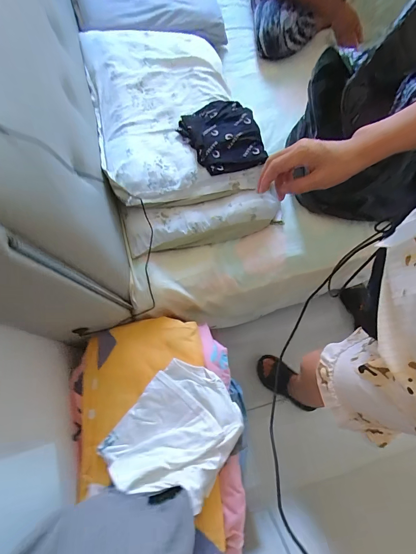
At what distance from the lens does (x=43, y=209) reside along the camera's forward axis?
0.494m

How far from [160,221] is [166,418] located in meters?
0.457

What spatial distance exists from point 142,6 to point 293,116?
1.998ft

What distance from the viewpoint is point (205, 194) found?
0.801 metres

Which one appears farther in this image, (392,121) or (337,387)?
(337,387)

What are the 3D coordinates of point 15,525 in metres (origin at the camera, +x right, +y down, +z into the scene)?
(-0.312, 0.402, 0.509)

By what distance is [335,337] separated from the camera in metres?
1.449

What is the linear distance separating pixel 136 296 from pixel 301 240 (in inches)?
18.33

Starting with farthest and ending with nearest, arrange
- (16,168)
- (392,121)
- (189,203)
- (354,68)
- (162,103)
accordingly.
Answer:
(162,103) → (189,203) → (354,68) → (16,168) → (392,121)

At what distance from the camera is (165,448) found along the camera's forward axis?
2.182ft

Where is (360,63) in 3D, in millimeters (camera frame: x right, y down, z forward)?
(253, -353, 521)

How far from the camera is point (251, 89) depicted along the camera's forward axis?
1059 millimetres

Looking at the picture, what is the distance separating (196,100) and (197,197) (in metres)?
0.308

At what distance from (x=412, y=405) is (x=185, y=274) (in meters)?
0.544

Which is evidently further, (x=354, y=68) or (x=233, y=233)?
(x=233, y=233)

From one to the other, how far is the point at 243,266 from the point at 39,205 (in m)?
0.508

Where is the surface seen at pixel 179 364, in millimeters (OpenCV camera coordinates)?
(-65, 203, 730)

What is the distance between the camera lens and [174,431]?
684 millimetres

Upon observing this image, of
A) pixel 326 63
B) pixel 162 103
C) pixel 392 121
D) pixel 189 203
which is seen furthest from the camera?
pixel 162 103

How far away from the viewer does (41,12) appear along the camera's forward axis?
66.1cm

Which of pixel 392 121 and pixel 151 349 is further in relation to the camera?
pixel 151 349

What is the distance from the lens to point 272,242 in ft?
2.810

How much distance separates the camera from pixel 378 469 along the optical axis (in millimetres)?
1046
